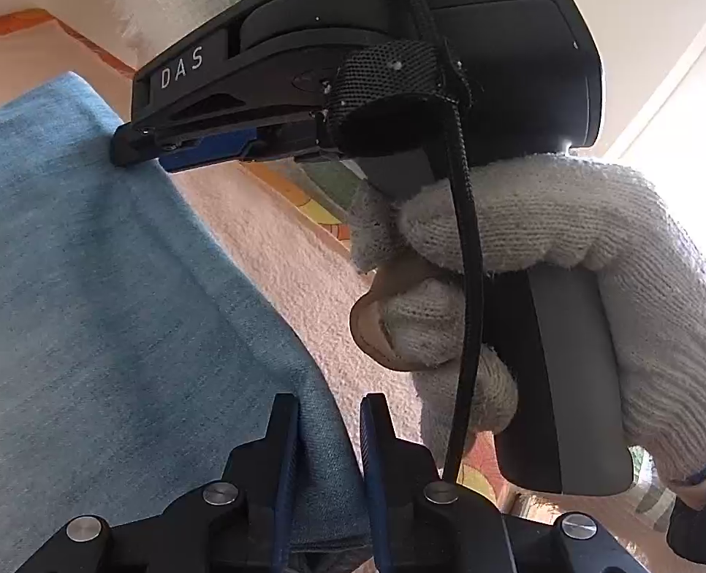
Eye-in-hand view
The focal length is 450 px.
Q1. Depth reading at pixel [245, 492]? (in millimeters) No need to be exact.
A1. Looking through the camera, pixel [245, 492] is about 72 mm away.

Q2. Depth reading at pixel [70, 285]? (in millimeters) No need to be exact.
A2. Looking through the camera, pixel [70, 285] is about 128 mm away.

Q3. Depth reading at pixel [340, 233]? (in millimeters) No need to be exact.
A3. Looking through the camera, pixel [340, 233] is about 303 mm away.

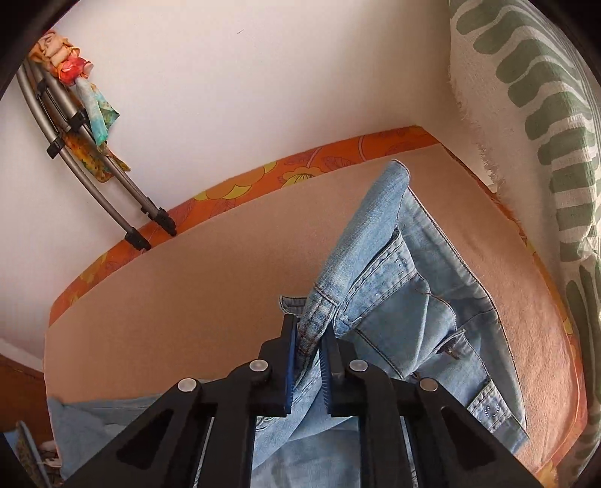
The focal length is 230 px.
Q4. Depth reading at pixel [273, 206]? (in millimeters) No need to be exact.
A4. Looking through the camera, pixel [273, 206] is about 326 mm away.

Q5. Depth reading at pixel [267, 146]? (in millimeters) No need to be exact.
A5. Looking through the camera, pixel [267, 146] is about 357 mm away.

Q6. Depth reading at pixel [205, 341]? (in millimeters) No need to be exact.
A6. Looking through the camera, pixel [205, 341] is about 248 mm away.

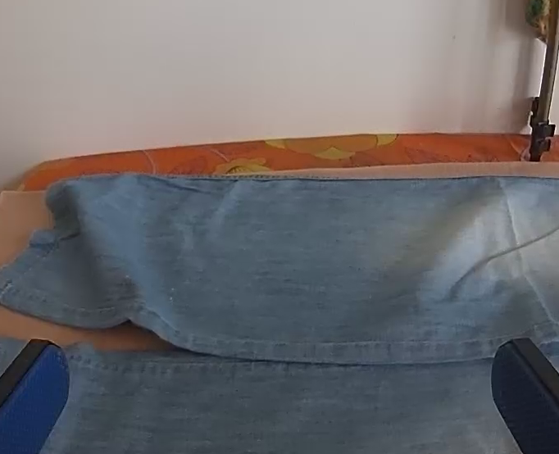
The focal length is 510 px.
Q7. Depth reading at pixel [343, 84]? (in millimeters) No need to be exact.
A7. Looking through the camera, pixel [343, 84] is about 572 mm away.

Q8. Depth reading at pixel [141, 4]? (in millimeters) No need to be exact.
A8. Looking through the camera, pixel [141, 4] is about 524 mm away.

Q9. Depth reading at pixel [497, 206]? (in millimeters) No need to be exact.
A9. Looking through the camera, pixel [497, 206] is about 425 mm away.

